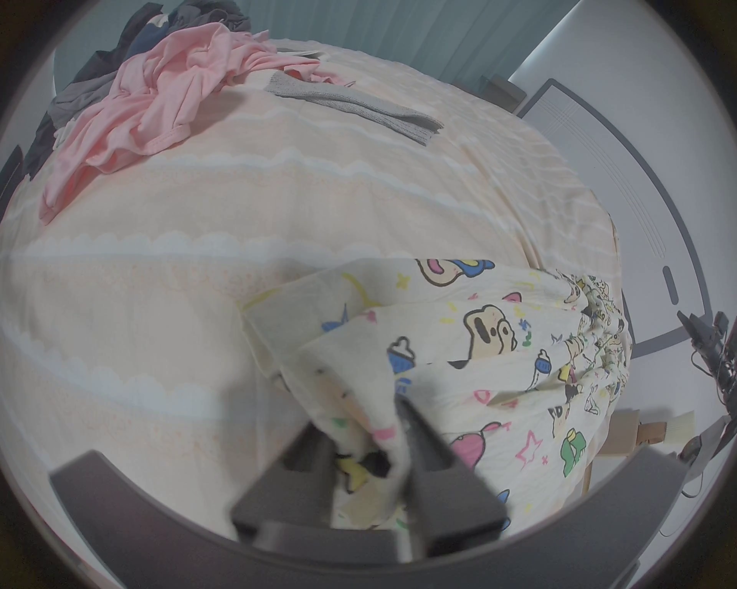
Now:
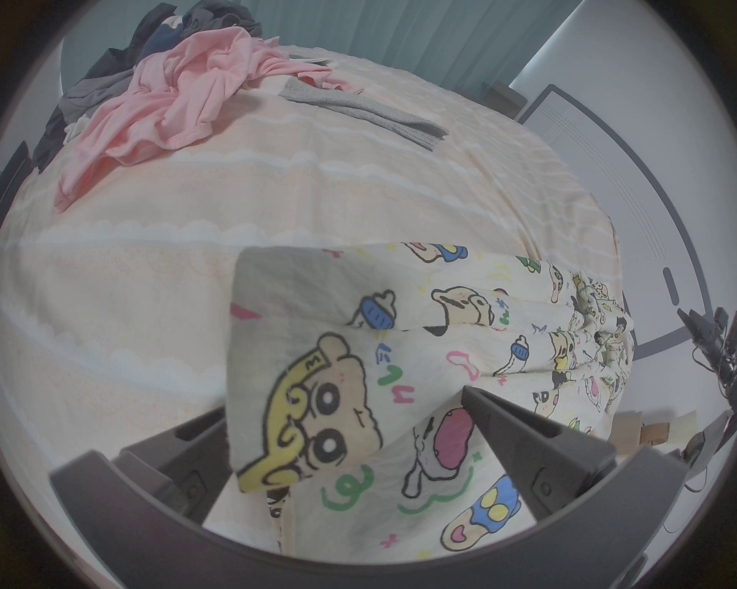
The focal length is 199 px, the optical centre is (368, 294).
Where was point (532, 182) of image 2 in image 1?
[530, 178]
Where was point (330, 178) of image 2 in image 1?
[312, 178]
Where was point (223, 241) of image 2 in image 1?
[195, 251]
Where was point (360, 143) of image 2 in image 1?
[347, 138]
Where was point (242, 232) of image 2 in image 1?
[215, 241]
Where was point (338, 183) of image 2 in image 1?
[320, 183]
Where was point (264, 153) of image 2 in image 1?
[243, 152]
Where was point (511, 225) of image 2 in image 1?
[508, 224]
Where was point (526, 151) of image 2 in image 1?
[524, 146]
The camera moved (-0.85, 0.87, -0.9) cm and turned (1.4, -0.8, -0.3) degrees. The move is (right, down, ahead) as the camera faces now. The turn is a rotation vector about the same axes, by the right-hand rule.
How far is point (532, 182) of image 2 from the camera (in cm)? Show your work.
Same point in image 1: (530, 178)
Lens distortion: too large to triangulate
Depth ≈ 36.7 cm
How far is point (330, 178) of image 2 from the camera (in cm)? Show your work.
Same point in image 1: (312, 178)
Lens distortion: too large to triangulate
Depth ≈ 13.3 cm
